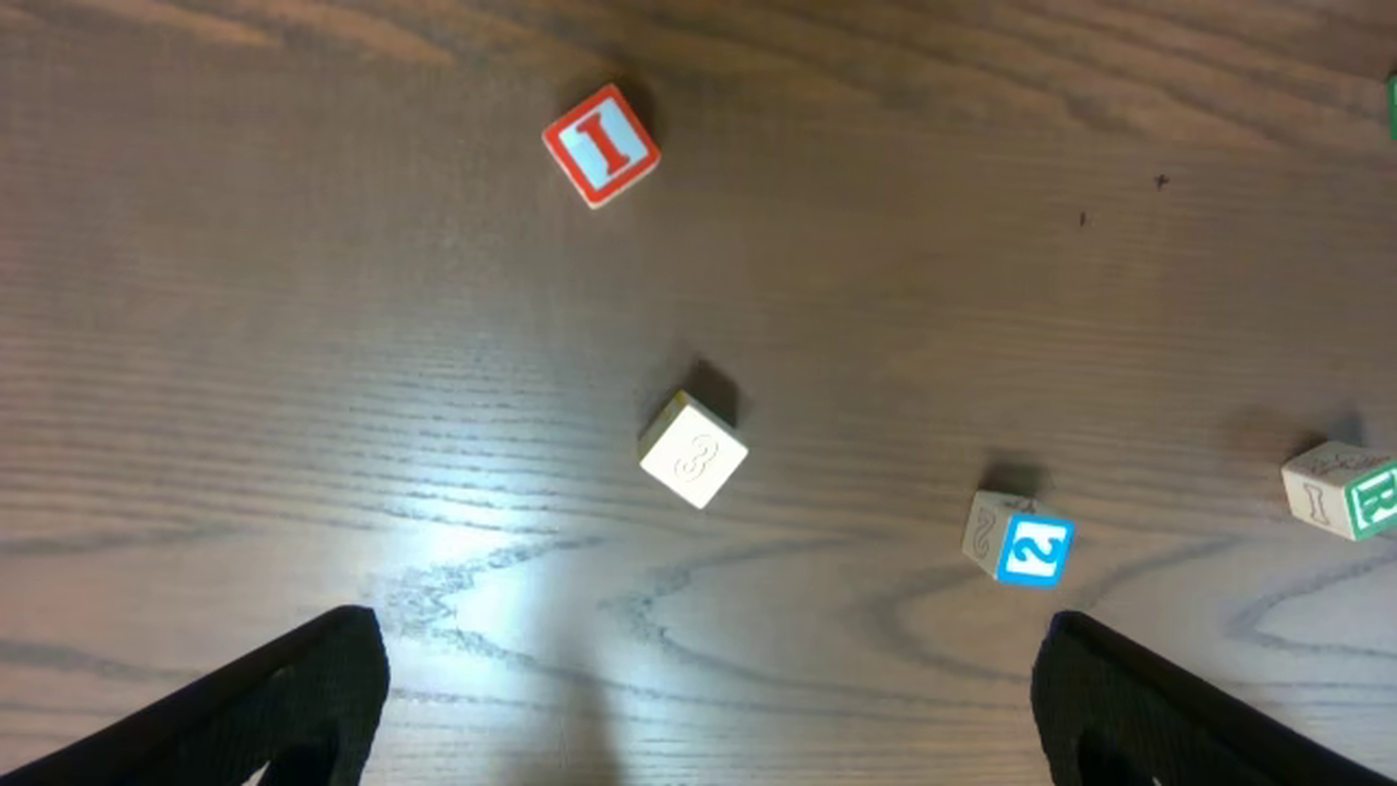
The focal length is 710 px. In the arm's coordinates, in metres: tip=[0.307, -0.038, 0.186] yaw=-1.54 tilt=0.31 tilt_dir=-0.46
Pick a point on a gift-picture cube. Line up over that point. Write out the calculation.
Gift-picture cube: pixel (1341, 477)
Where the gripper would land: (628, 389)
Error right in the picture: about 0.313 m
Error up in the picture: about -0.040 m
Picture right, in the arm's axes = (cos(yaw), sin(yaw)) = (cos(-1.54), sin(-1.54)) = (0.031, -1.000)
Picture up, in the arm's axes = (-sin(yaw), cos(yaw)) = (1.000, 0.031)
Move = error right * picture right + error up * picture up = 0.313 * (0.031, -1.000) + (-0.040) * (1.000, 0.031) = (-0.030, -0.314) m
Target = tip + move = (0.307, -0.038) + (-0.030, -0.314) = (0.277, -0.352) m
Length of the move = sqrt((-0.030)^2 + (-0.314)^2) = 0.315 m
Lined up before moving (within 0.02 m)? 0.315 >= 0.02, so no
